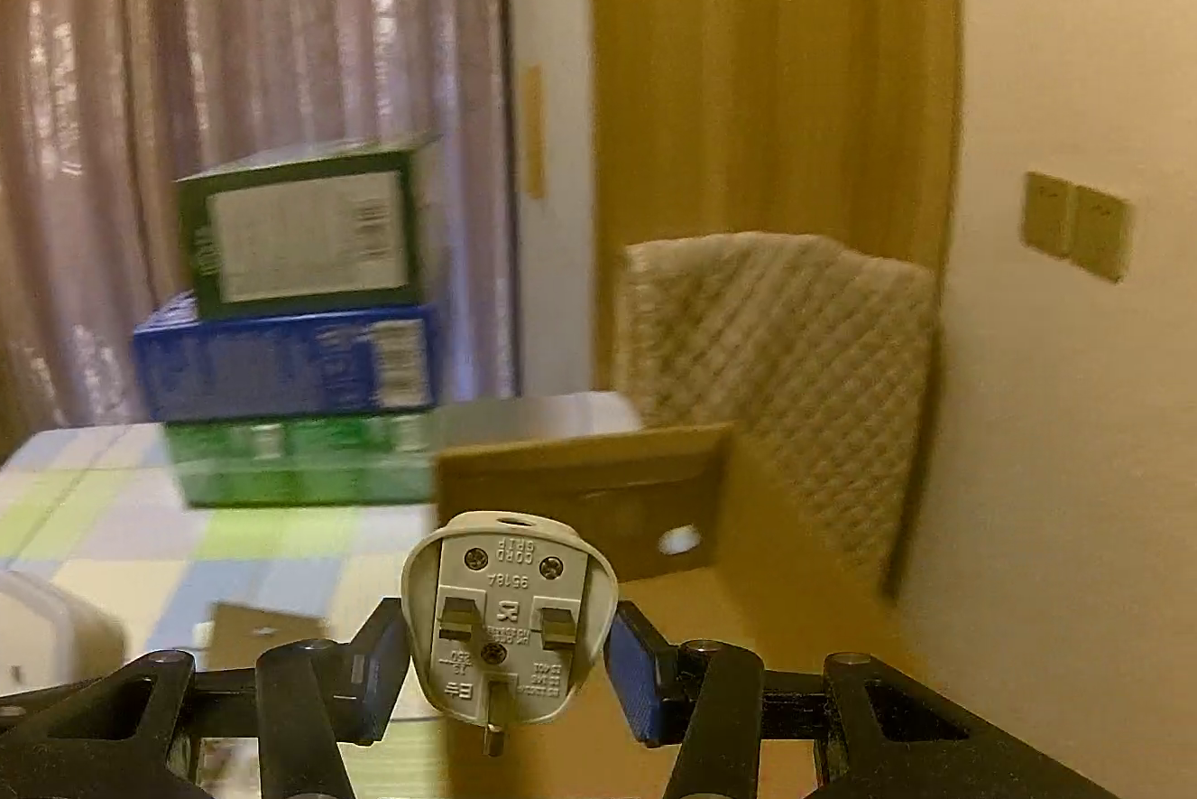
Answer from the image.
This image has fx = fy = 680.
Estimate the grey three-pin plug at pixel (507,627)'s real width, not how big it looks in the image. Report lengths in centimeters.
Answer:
Around 4.5 centimeters across.
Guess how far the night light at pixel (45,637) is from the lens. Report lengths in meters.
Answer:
The camera is 0.163 meters from the night light at pixel (45,637).
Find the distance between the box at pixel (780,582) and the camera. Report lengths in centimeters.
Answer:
The camera is 40.0 centimeters from the box at pixel (780,582).
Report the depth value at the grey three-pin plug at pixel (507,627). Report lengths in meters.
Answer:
The camera is 0.135 meters from the grey three-pin plug at pixel (507,627).
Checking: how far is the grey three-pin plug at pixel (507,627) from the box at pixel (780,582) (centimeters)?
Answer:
~32.0 centimeters
